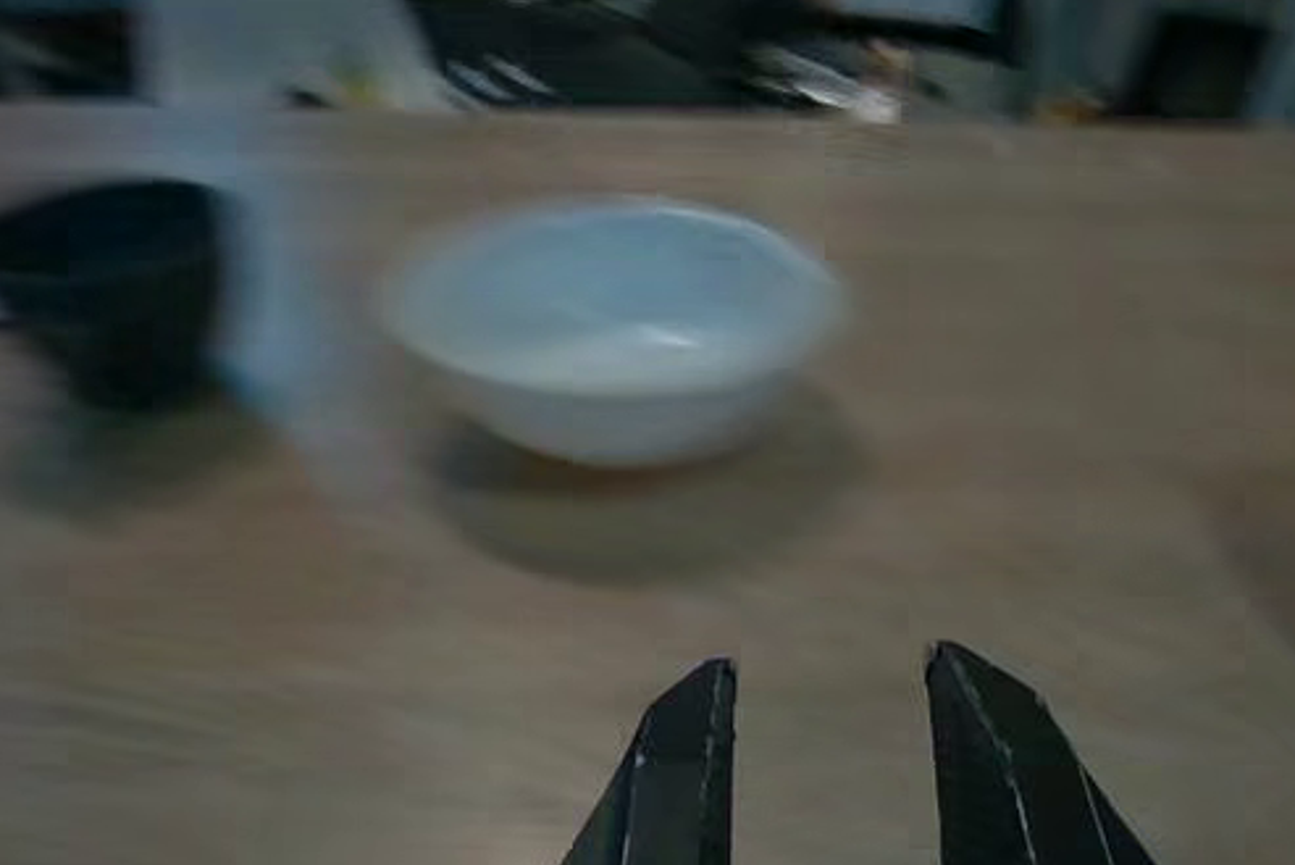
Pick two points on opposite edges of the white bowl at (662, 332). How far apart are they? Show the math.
Physical span ≈ 13.1 cm
Opposite edges: (395, 332), (828, 332)
Apparent span = 828 − 395 = 433 px
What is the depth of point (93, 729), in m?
0.254
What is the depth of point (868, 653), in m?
0.279
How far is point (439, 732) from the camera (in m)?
0.256
